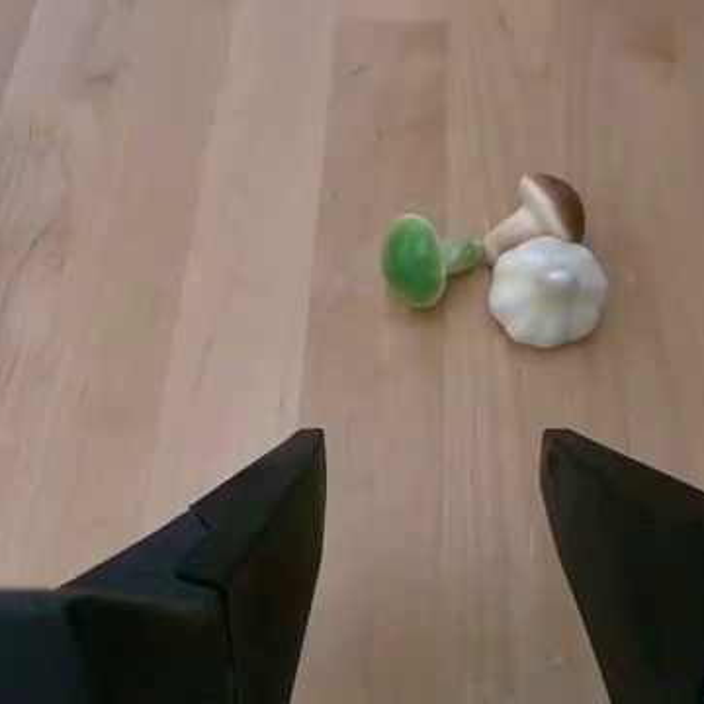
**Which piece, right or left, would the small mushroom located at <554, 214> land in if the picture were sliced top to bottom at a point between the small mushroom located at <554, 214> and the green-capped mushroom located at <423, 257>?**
right

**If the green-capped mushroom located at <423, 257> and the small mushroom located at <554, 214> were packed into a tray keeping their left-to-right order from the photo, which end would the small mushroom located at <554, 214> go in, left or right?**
right

